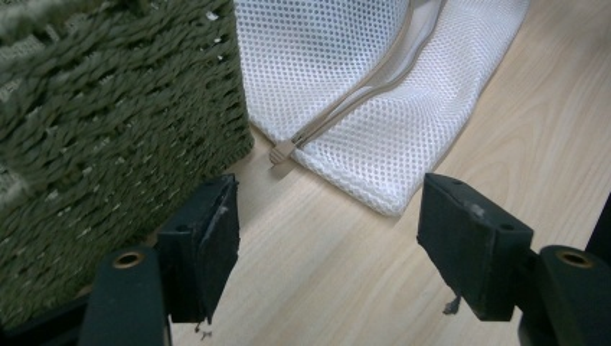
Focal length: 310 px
Pixel <280, 68> appears at a camera distance of 22 cm.
The direct distance between pixel <301, 166> and pixel <519, 82> works out to 19 cm.
As far as I can tell, pixel <437, 241> is 9 cm from the camera.
Seen from the camera, pixel <466, 127> lies at a depth of 22 cm.
As the crow flies, pixel <466, 127> to pixel <437, 241> is 16 cm.
The distance from the camera to pixel <35, 283> comes out to 12 cm.
The distance from the camera to pixel <373, 71> is 22 cm.
